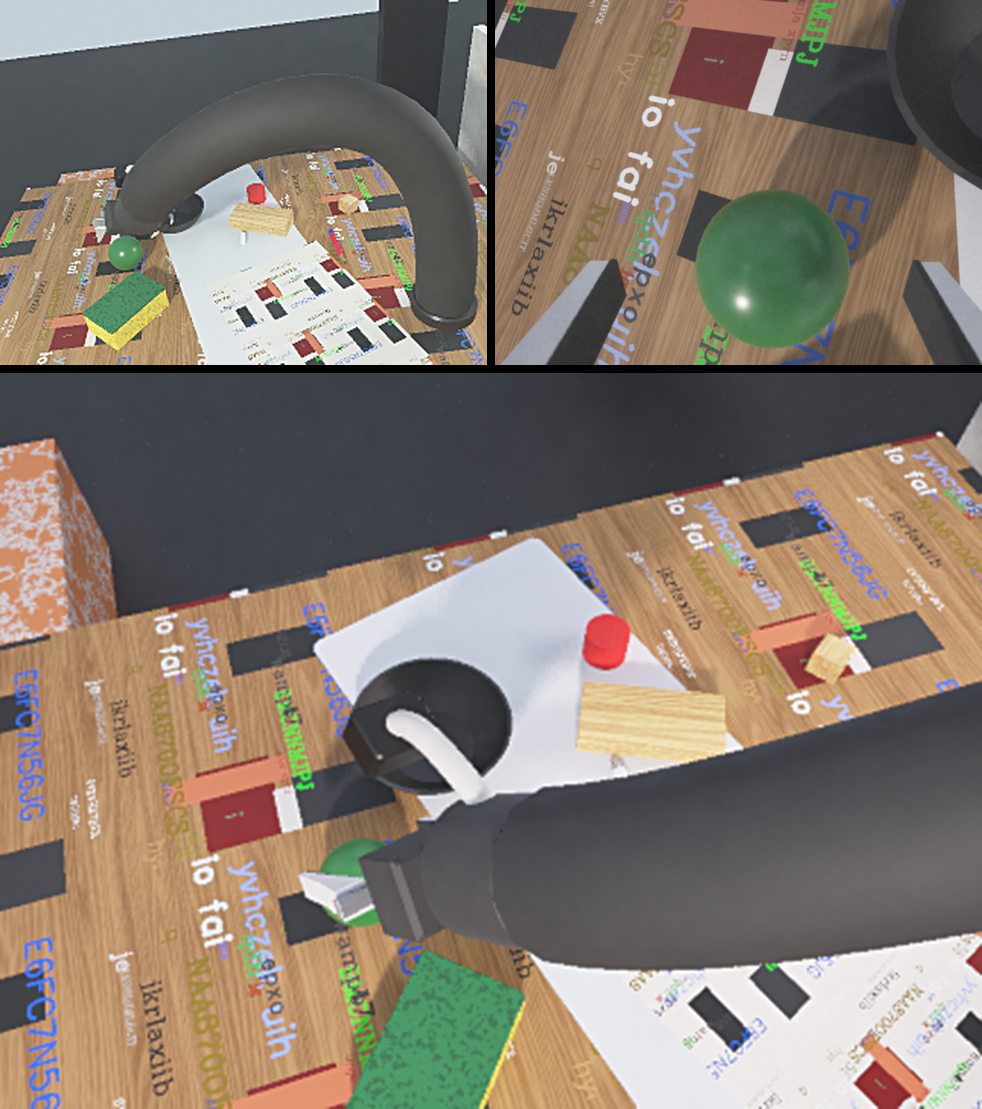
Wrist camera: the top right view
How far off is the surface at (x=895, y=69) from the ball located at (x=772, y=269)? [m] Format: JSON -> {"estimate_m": 0.084}
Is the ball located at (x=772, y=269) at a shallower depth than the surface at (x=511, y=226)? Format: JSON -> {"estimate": true}
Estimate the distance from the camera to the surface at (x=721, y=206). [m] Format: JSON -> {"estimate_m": 0.173}
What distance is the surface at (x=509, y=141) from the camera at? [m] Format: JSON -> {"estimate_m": 0.242}
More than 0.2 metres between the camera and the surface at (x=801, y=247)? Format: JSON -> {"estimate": false}
